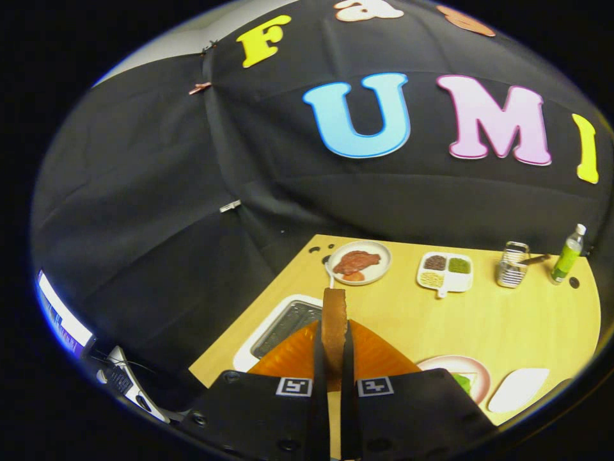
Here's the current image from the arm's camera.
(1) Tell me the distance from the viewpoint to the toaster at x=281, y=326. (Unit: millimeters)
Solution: About 323 mm
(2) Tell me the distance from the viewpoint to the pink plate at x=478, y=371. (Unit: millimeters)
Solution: About 197 mm
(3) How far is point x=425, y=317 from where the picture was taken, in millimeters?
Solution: About 389 mm
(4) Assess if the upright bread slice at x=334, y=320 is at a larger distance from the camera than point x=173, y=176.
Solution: No
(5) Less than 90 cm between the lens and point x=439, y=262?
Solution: Yes
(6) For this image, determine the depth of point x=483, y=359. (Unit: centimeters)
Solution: About 22.1 cm
